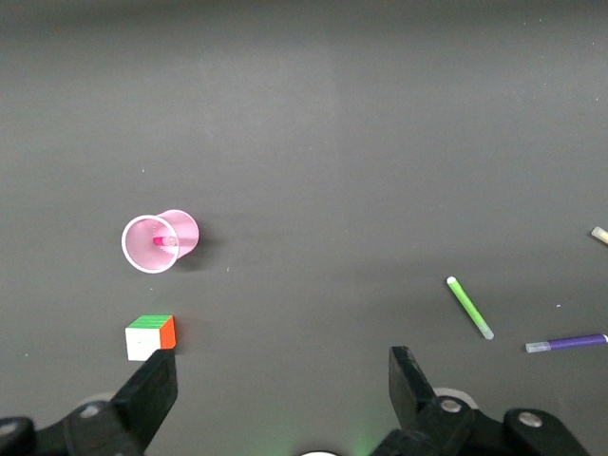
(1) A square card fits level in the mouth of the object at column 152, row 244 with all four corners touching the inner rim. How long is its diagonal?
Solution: 3.2 inches.
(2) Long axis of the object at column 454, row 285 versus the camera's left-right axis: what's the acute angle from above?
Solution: 54°.
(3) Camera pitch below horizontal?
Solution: 79°.
